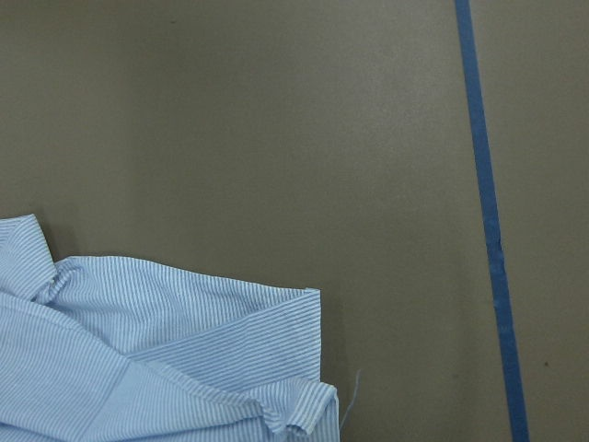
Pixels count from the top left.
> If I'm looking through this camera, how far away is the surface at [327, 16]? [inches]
Its depth is about 12.5 inches.
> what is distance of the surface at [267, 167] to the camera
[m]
About 0.300 metres.
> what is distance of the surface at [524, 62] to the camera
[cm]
Roughly 29.5 centimetres from the viewpoint.
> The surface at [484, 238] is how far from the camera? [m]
It's 0.277 metres away.
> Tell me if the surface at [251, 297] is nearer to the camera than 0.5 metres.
Yes.
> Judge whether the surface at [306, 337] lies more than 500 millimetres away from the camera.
No.
